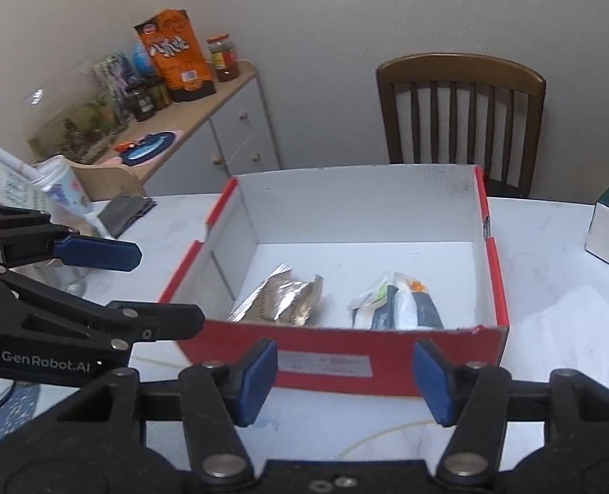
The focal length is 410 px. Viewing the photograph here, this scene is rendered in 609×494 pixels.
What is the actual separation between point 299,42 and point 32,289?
109.3 cm

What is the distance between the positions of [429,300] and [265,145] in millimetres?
960

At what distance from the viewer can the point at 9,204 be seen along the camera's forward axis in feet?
1.422

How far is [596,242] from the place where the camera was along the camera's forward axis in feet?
1.268

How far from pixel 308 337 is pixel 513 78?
2.926ft

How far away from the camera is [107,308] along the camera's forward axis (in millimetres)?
155

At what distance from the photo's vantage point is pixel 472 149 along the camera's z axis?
1.074 metres

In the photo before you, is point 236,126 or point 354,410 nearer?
point 354,410

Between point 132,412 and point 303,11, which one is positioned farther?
point 303,11

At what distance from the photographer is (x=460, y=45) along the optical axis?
0.926 meters

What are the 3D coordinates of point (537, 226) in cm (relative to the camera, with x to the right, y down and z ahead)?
(29.0, -2.7, 45.5)

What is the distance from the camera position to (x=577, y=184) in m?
1.067

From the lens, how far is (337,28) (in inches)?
39.12

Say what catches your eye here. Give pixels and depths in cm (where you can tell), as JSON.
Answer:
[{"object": "wooden chair", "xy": [462, 68], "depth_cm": 92.9}, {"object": "sideboard", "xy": [202, 118], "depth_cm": 90.3}, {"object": "glass jar", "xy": [64, 206]}, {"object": "white wipes pack", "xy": [400, 305], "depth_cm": 35.5}, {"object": "white napkin", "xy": [587, 344], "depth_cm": 31.8}, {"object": "crumpled gold foil packet", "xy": [279, 300], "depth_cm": 40.1}]

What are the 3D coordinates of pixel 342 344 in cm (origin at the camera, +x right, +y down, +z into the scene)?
(2.7, 7.0, 28.9)

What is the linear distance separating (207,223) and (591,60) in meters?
1.050

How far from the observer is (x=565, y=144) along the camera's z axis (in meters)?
0.999

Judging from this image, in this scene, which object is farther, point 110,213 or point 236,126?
point 236,126
